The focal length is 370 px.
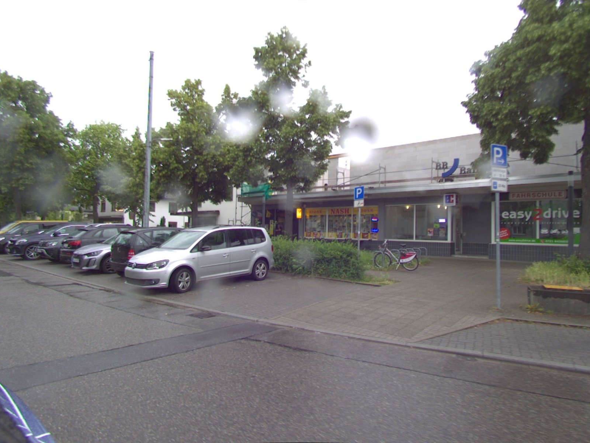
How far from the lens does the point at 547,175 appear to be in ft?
50.9

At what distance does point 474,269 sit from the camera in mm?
13847

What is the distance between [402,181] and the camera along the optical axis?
66.7ft

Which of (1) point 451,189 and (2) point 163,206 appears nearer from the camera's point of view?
(1) point 451,189

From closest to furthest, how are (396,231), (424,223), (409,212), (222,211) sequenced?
1. (424,223)
2. (396,231)
3. (409,212)
4. (222,211)

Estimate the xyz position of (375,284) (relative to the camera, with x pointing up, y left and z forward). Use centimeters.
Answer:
(-175, -232, 1058)

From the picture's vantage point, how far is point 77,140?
3110cm

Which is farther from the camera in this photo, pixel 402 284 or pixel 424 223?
pixel 424 223

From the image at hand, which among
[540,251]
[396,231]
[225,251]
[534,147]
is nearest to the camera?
[225,251]

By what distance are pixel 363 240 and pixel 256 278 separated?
13.3 meters

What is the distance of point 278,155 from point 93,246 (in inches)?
347

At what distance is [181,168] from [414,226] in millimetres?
14121

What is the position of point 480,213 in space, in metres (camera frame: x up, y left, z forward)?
(0.41, -10.25, 20.08)

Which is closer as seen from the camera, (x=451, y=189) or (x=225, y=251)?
(x=225, y=251)

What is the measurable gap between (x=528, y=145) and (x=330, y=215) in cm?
1390

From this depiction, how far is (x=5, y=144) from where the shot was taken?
92.2 feet

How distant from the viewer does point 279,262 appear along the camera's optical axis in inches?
510

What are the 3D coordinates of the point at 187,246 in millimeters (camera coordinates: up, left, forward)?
(-618, 2748, 9551)

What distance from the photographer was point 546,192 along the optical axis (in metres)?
16.7

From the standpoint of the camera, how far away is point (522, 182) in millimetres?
16151

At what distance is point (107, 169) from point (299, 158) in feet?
72.7

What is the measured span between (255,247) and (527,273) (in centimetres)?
883

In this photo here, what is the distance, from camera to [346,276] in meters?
11.3
